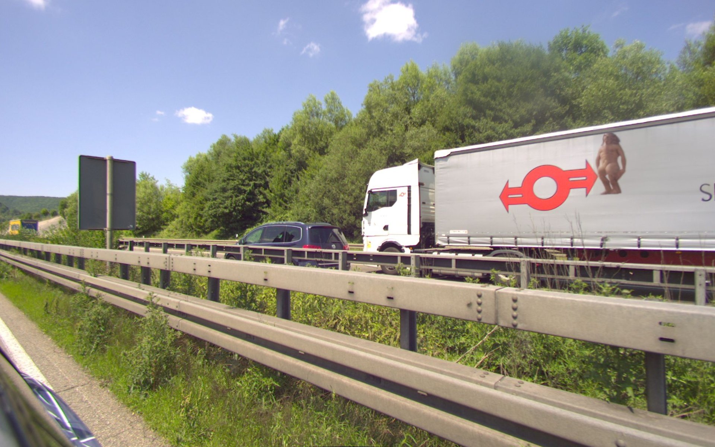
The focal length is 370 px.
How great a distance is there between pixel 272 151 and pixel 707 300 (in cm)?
4775

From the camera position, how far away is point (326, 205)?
96.9ft

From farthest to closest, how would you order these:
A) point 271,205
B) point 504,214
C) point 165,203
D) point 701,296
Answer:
1. point 165,203
2. point 271,205
3. point 504,214
4. point 701,296

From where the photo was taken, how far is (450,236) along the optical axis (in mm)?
11379

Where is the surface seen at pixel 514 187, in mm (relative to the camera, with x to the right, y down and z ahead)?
(4415, -904, 10075)

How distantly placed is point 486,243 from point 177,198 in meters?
65.2

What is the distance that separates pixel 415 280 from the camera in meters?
11.6

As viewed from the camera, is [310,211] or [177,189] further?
[177,189]

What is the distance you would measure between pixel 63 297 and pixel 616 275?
9.15 m

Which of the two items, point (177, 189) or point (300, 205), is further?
point (177, 189)

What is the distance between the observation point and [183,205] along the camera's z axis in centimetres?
6443

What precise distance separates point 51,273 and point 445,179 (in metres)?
10.4

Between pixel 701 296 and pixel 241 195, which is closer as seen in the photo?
pixel 701 296

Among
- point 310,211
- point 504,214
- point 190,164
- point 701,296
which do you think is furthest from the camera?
point 190,164

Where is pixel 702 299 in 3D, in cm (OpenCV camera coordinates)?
(278, 60, 294)

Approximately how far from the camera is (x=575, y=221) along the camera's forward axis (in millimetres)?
3311

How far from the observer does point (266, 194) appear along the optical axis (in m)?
41.8

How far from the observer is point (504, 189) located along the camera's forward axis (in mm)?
10236

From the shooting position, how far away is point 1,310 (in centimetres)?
713

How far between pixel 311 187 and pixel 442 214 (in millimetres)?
20568

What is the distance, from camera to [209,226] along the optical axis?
4397 centimetres

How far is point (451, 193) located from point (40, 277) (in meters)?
11.6

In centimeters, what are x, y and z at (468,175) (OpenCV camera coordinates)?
(388, -151, 1237)
